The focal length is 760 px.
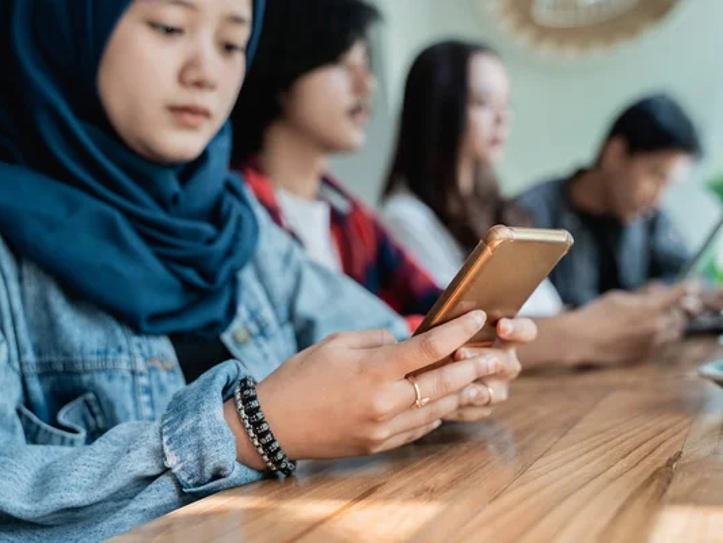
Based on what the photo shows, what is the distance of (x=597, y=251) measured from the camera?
88.3 inches

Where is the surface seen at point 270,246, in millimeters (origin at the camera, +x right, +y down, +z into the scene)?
(-113, -31, 946)

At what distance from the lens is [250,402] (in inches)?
20.8

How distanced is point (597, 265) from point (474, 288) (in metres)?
1.83

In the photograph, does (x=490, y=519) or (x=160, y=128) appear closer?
(x=490, y=519)

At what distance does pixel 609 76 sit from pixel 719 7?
0.42 m

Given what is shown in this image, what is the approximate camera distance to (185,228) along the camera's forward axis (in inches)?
31.1

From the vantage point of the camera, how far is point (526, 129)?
9.50 ft

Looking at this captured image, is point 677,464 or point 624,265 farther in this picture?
point 624,265

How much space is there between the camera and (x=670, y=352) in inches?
47.1

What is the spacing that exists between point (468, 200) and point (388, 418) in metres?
1.21

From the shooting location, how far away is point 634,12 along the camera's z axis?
2.69 m

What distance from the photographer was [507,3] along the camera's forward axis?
270 cm

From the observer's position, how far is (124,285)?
2.28 feet

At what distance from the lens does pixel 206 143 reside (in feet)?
2.68

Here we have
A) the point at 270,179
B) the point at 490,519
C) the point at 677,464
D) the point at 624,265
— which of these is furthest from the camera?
the point at 624,265

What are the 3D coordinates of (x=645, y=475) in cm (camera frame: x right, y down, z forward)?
(16, 12, 43)

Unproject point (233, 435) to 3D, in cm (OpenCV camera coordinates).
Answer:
(-9, 11, 52)

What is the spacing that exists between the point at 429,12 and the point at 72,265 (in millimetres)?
2241

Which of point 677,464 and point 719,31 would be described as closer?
point 677,464

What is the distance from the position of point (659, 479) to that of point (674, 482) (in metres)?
0.01

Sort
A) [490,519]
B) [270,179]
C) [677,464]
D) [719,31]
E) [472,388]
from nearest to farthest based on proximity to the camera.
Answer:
[490,519], [677,464], [472,388], [270,179], [719,31]

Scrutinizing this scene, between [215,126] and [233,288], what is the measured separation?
178 mm
